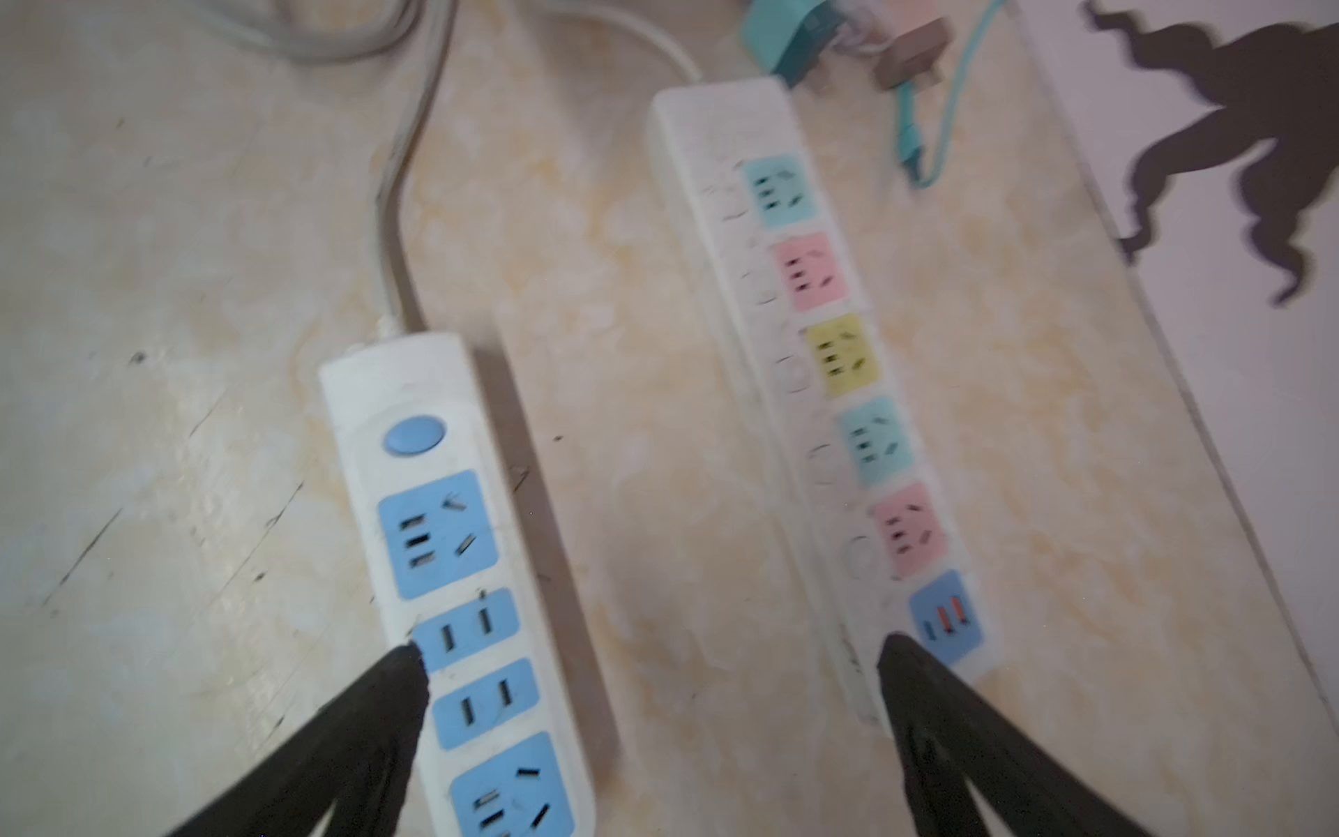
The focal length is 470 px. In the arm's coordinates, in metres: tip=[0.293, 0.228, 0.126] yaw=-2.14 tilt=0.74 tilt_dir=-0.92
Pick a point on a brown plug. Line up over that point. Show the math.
Brown plug: pixel (912, 51)
Going straight down, the gripper lands at: (565, 584)
Error right in the picture ~ 0.201 m
Error up in the picture ~ 0.287 m
Picture right, in the arm's axes = (cos(yaw), sin(yaw)) = (cos(-2.14), sin(-2.14)) = (-0.539, -0.842)
Picture up, in the arm's axes = (-sin(yaw), cos(yaw)) = (0.842, -0.539)
Move = error right * picture right + error up * picture up = 0.201 * (-0.539, -0.842) + 0.287 * (0.842, -0.539) = (0.133, -0.324) m
Goal = tip + move = (0.293, 0.228) + (0.133, -0.324) = (0.426, -0.096) m
Distance to move = sqrt(0.133**2 + (-0.324)**2) = 0.350 m
Lined up already (within 0.02 m)? 0.350 >= 0.02, so no
